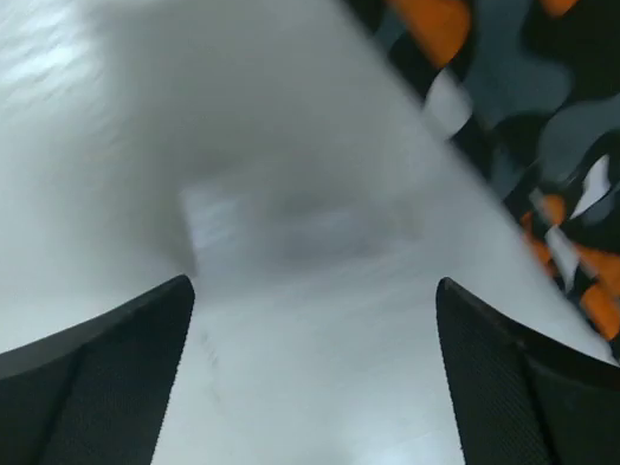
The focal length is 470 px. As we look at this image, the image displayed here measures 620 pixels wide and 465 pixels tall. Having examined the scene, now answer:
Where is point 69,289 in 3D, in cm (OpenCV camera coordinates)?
(-7.7, 1.8, 15.1)

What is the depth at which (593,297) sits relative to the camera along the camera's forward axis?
0.543ft

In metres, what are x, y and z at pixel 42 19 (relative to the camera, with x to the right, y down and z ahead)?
(-0.062, -0.049, 0.109)

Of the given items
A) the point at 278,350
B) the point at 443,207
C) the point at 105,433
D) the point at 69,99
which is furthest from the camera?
the point at 278,350

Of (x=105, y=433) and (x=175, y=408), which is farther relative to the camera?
(x=175, y=408)

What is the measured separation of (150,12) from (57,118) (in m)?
0.037

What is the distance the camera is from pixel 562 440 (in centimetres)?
6.5

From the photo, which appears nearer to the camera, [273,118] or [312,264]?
[273,118]

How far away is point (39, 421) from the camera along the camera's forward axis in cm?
7.3

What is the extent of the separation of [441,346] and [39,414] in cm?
10.3

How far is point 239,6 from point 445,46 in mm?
55

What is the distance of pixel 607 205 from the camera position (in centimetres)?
15.7

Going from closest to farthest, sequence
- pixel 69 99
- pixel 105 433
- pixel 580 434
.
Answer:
pixel 580 434 < pixel 105 433 < pixel 69 99

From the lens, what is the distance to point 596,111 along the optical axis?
0.440ft

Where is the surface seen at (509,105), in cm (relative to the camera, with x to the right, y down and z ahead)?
(5.8, -3.7, 13.1)

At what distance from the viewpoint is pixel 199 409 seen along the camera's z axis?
191 mm

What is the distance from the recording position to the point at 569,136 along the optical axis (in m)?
0.137

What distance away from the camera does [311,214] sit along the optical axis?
0.482 feet

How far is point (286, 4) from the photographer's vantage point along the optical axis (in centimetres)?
11.3

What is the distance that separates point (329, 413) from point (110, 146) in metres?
0.142

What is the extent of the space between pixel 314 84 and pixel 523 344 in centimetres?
8.2

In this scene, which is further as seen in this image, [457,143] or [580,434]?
[457,143]
